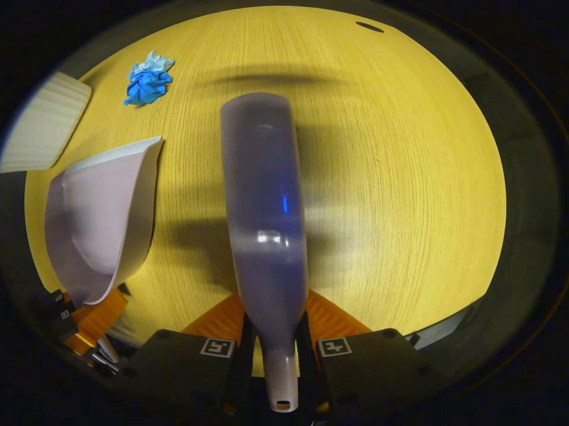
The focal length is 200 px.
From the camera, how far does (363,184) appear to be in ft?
0.444

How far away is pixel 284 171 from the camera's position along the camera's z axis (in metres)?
0.088

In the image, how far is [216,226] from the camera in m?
0.136

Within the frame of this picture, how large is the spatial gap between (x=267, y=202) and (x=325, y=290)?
10.4 centimetres

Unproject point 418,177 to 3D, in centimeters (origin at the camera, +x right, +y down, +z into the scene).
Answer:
(12.2, -3.7, 13.7)

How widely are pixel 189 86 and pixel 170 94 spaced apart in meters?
0.021

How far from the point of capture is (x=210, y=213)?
5.30 inches

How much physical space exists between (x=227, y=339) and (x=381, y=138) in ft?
0.622

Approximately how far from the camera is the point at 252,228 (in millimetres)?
87

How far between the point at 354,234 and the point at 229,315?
10.9 cm

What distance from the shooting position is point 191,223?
13.5 cm

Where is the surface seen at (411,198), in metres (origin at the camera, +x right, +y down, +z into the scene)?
(0.110, -0.015, 0.138)

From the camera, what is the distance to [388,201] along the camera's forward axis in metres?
0.137

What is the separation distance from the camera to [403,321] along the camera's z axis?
148 mm

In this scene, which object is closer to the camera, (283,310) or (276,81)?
(283,310)

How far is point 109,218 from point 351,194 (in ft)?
0.749

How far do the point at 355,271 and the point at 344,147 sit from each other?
112 mm

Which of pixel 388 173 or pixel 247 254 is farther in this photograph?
pixel 388 173

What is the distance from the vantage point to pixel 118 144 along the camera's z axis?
0.125 meters

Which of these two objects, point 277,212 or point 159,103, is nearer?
point 277,212

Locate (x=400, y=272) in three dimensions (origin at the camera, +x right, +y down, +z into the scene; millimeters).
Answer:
(108, 61, 142)
